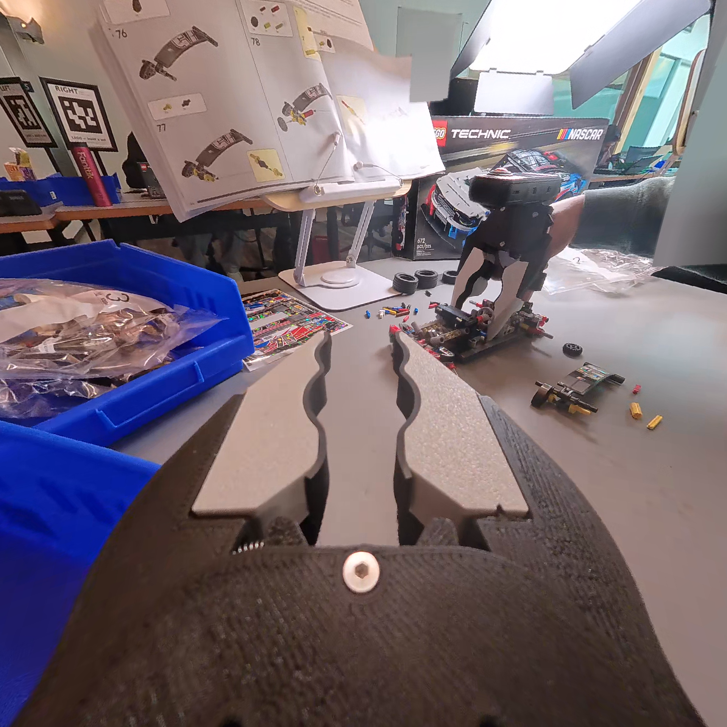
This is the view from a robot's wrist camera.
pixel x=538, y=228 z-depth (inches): 13
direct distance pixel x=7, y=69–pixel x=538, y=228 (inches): 220
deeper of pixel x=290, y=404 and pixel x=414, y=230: pixel x=414, y=230
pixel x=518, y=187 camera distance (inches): 11
